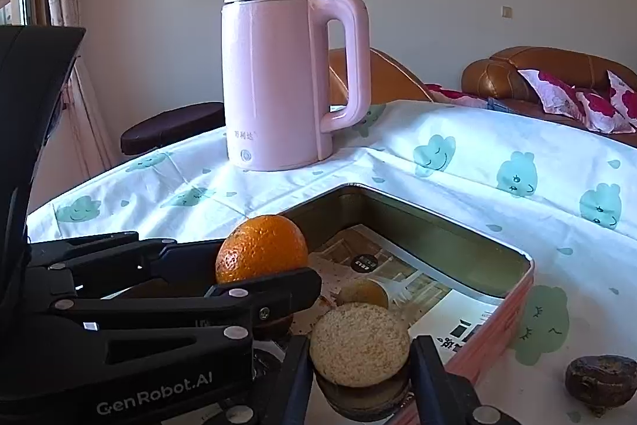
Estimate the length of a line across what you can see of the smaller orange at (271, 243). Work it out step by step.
Physical size ≈ 4.2 cm
Edge pixels: (217, 254), (304, 237)
Apparent size = sqrt((304 - 217)^2 + (254 - 237)^2) = 89 px
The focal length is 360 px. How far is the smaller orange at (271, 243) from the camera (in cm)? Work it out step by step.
Distance from the camera = focal length * physical size / apparent size = 360 * 4.2 / 89 = 17.0 cm
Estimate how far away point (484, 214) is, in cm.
30.1
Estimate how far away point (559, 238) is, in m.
0.267
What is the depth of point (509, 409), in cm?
15.3
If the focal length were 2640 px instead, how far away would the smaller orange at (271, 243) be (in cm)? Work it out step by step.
Distance from the camera = focal length * physical size / apparent size = 2640 * 4.2 / 89 = 124.6 cm
